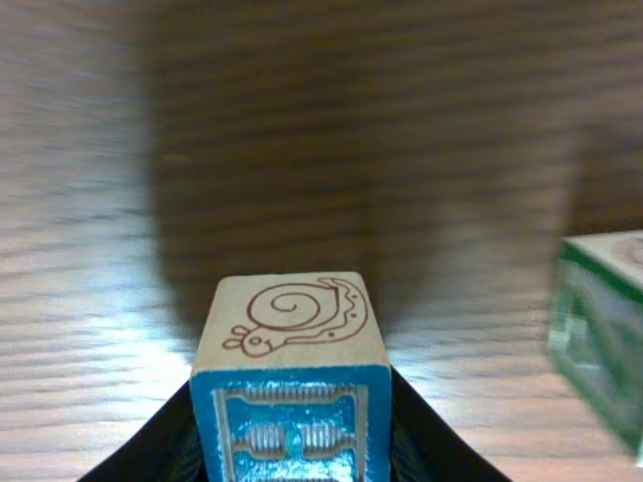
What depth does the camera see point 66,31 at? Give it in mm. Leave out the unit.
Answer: 72
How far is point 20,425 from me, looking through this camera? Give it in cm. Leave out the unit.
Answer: 10.2
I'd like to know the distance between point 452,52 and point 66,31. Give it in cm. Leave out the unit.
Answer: 6.7
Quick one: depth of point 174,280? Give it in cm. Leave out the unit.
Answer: 9.0
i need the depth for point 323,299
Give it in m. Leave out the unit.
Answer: 0.086
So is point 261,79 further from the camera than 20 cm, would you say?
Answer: no
